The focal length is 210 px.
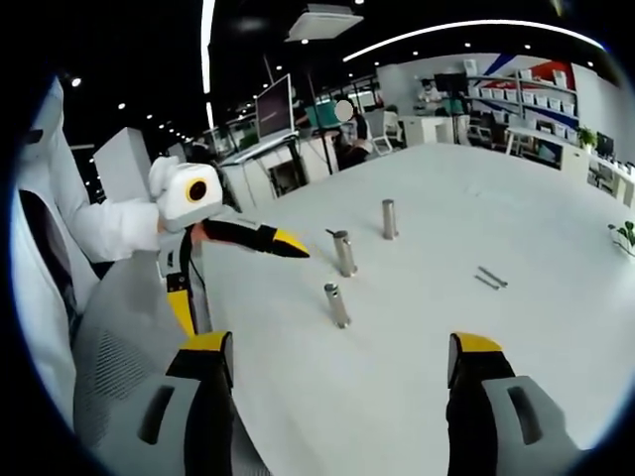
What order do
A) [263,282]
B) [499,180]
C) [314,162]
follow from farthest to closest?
[314,162] → [499,180] → [263,282]

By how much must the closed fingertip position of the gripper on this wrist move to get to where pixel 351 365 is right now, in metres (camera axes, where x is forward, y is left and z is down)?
(0.057, -0.017, 0.060)

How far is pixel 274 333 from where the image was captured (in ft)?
0.771

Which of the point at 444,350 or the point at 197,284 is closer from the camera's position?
the point at 444,350

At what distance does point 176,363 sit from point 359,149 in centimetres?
252.1

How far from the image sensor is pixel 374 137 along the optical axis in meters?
2.333

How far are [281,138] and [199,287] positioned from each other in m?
0.570

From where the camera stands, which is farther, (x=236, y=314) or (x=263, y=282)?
(x=263, y=282)

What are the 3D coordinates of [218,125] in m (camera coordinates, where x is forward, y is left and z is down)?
(3.898, 2.628, -2.762)

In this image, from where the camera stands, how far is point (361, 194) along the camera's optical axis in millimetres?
523

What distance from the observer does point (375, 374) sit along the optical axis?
6.65 inches

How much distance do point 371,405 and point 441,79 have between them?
4330mm

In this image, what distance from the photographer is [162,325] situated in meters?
0.202

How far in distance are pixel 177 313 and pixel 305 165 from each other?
2277 millimetres

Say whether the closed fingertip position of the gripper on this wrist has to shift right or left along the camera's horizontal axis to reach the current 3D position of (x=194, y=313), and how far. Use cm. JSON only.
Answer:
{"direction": "left", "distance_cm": 12.1}

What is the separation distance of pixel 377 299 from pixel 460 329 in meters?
0.107

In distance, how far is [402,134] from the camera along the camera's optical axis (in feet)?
10.408

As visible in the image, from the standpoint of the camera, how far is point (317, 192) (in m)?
0.604

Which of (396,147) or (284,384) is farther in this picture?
(396,147)

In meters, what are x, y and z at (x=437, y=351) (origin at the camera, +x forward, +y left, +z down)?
(0.169, -0.106, 0.108)

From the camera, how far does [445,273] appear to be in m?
0.250

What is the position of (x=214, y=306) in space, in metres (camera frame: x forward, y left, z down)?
(0.294, 0.187, 0.105)

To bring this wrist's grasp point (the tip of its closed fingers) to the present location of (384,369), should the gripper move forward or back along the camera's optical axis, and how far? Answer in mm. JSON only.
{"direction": "forward", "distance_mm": 45}

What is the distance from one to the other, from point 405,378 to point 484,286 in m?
0.155

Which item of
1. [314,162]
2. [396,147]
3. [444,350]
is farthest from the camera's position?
[396,147]

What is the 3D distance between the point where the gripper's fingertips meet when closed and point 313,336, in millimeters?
109

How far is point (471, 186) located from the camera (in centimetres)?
44.0
